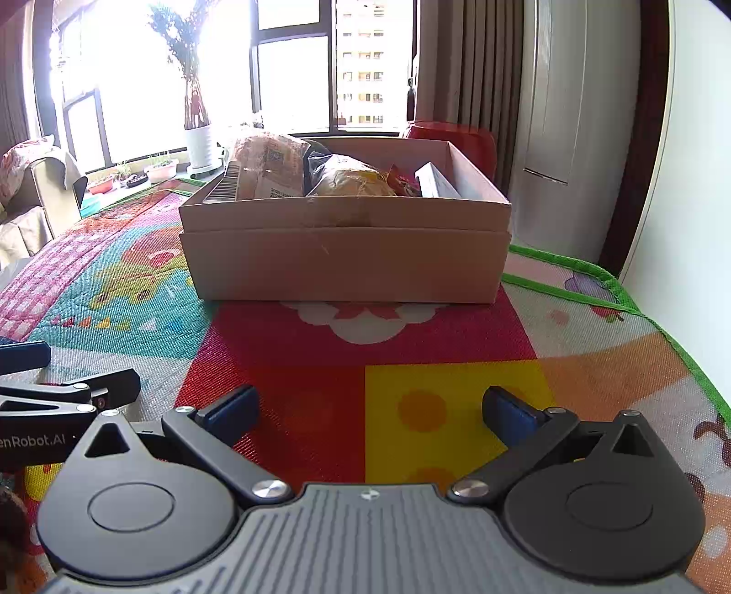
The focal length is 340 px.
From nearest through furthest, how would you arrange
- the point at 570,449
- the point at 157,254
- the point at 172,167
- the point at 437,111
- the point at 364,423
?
the point at 570,449
the point at 364,423
the point at 157,254
the point at 437,111
the point at 172,167

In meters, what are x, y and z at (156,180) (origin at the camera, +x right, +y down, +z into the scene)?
(-1.939, -1.169, 2.475)

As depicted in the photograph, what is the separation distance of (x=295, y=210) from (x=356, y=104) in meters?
2.90

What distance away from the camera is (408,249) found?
0.626ft

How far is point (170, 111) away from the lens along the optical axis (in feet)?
8.02

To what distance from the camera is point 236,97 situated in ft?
7.99

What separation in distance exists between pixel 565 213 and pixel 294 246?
0.87 metres

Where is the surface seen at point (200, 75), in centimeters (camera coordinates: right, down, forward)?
(-142.7, -195.5, 208.3)

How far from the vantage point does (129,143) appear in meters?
2.61

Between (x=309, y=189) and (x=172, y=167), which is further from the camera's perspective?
(x=172, y=167)

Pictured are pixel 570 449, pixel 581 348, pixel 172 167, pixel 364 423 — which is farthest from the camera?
pixel 172 167

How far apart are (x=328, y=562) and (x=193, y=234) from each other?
195mm

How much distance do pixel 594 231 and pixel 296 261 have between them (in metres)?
0.97

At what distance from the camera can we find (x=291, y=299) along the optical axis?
21.2 cm

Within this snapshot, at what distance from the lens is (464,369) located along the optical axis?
6.76 inches

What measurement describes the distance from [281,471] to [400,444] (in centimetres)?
5.2

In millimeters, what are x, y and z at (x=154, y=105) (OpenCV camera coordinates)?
(-2119, -1996, 2378)

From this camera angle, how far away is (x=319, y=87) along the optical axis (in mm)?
2422

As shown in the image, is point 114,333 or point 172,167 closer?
point 114,333

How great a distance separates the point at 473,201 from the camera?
17.5 cm

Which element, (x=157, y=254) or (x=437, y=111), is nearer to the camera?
(x=157, y=254)

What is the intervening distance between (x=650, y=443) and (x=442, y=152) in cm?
32.6

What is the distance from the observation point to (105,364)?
0.537 feet
